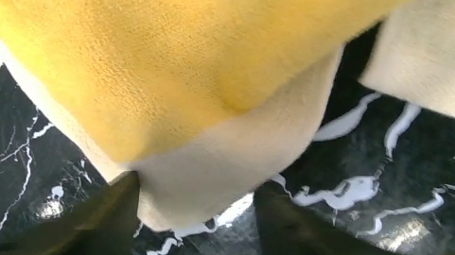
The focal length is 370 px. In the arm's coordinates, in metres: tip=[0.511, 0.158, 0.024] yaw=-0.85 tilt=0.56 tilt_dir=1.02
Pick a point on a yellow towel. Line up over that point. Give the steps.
Yellow towel: at (175, 34)
Where the gripper would land: (196, 182)
Gap right in the image ≈ -0.004 m
Gap up in the image ≈ 0.059 m
Image right, in the arm's axes = (cos(yaw), sin(yaw)) = (cos(-0.85), sin(-0.85)) = (0.660, -0.751)
Image up, in the arm's axes = (-sin(yaw), cos(yaw)) = (0.751, 0.660)
Move = gap right × image right + gap up × image up = -0.004 × (0.660, -0.751) + 0.059 × (0.751, 0.660) = (0.042, 0.042) m
New position = tip + move = (0.511, 0.158) + (0.042, 0.042) = (0.553, 0.200) m
Distance to move = √(0.042² + 0.042²) = 0.059 m
Lined up before moving (within 0.02 m)? 0.059 ≥ 0.02, so no
